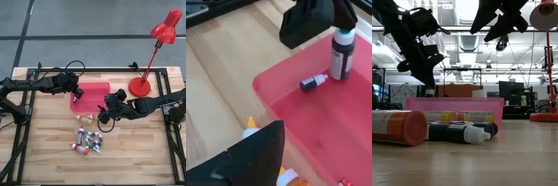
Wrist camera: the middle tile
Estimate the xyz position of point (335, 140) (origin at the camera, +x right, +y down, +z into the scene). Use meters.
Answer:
(0.082, 0.069, 0.328)

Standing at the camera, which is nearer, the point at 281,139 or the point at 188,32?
the point at 281,139

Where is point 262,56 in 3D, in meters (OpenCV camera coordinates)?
(-0.029, -0.068, 0.449)

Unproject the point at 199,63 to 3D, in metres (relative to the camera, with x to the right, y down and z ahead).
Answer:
(-0.139, -0.053, 0.457)

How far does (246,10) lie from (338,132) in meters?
0.351

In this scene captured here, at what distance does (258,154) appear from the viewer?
77mm

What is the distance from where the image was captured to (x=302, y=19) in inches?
8.21

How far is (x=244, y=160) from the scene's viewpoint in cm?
7.1

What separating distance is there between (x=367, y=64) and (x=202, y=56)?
0.302 m

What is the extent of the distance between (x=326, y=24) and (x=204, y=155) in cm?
24.9

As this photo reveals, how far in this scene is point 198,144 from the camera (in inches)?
14.14

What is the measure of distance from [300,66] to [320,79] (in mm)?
44

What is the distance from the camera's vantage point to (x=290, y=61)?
340 millimetres

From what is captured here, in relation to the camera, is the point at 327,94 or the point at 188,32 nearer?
the point at 327,94

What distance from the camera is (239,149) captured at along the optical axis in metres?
0.080

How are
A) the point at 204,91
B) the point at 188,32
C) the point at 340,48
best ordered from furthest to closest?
the point at 188,32 → the point at 204,91 → the point at 340,48

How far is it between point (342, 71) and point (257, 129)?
0.522 feet

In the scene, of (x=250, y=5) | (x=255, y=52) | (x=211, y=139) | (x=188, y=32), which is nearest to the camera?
(x=211, y=139)

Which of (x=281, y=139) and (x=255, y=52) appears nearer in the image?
(x=281, y=139)

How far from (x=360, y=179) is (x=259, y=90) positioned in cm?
18.3

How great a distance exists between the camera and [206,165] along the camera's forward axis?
2.78 inches

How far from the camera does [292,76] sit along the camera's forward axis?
365 mm

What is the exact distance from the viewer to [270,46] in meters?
0.463
